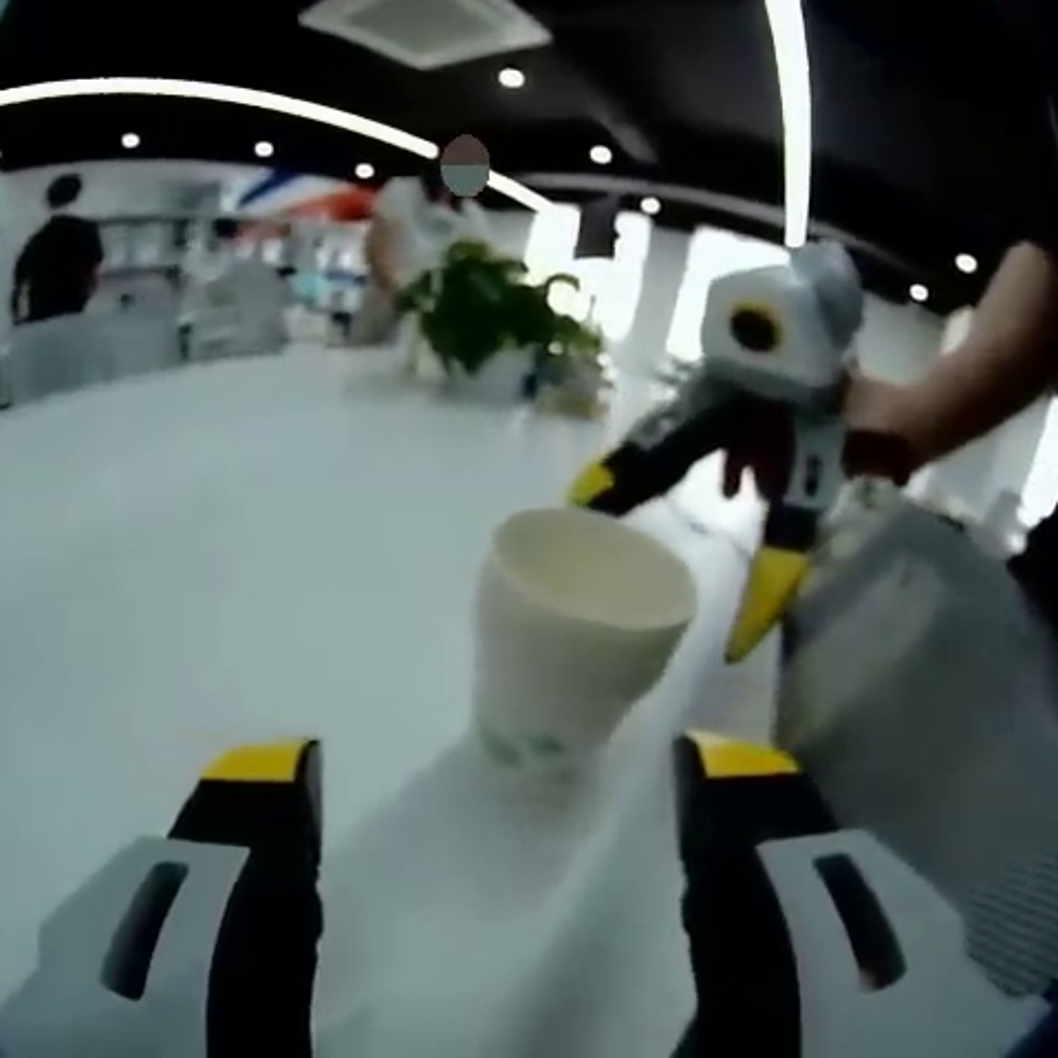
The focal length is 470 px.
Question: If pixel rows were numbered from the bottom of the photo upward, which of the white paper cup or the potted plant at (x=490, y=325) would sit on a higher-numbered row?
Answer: the potted plant

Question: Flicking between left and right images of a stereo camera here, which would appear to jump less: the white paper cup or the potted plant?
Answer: the potted plant

